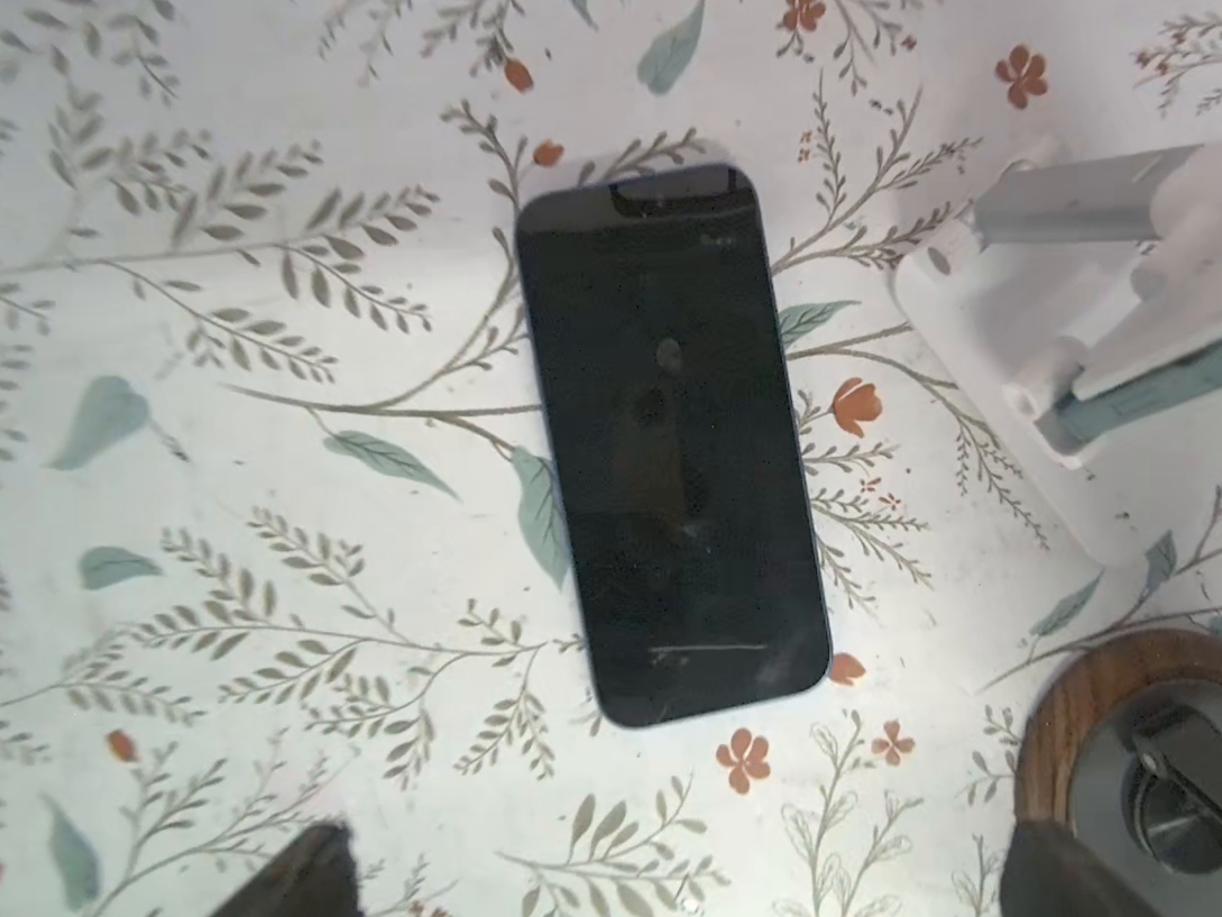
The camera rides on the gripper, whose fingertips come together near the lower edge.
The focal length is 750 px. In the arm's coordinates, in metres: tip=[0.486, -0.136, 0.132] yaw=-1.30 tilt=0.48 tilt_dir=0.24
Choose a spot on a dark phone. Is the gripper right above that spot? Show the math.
Dark phone: at (673, 440)
Going straight down, the gripper lands at: (675, 631)
Error right in the picture ≈ -0.001 m
Error up in the picture ≈ 0.052 m
Picture right, in the arm's axes = (cos(yaw), sin(yaw)) = (cos(-1.30), sin(-1.30)) = (0.267, -0.964)
Picture up, in the arm's axes = (-sin(yaw), cos(yaw)) = (0.964, 0.267)
Move = error right * picture right + error up * picture up = -0.001 * (0.267, -0.964) + 0.052 * (0.964, 0.267) = (0.050, 0.015) m
Goal = tip + move = (0.486, -0.136) + (0.050, 0.015) = (0.536, -0.121) m
Length of the move = sqrt(0.050^2 + 0.015^2) = 0.052 m
Lined up (within 0.02 m)? 0.052 >= 0.02, so no
